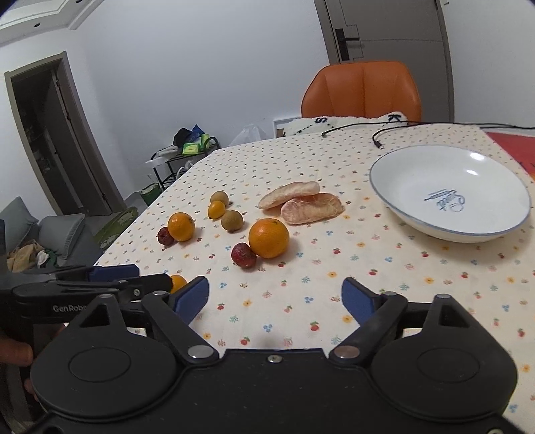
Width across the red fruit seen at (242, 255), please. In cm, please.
Roughly 2.8 cm.
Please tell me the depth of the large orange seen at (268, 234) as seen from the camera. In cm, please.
Roughly 24.5 cm.
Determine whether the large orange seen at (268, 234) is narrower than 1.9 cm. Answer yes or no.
No.
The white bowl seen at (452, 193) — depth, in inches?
Roughly 10.2 in.
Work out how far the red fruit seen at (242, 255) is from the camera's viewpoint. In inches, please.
Roughly 9.7 in.
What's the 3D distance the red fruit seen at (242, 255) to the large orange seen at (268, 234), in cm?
Roughly 3.4 cm.
